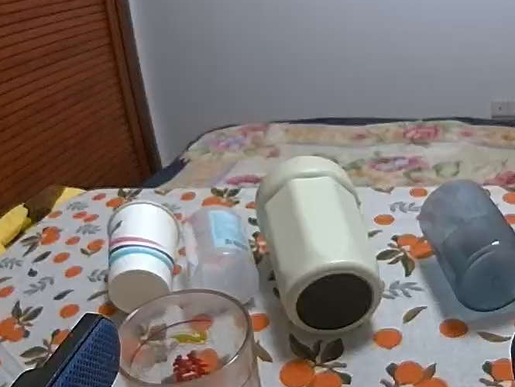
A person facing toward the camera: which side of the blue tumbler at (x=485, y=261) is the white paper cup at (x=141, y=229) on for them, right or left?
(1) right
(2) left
(1)
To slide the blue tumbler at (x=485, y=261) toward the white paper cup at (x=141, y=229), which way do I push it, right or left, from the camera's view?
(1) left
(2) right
(1)
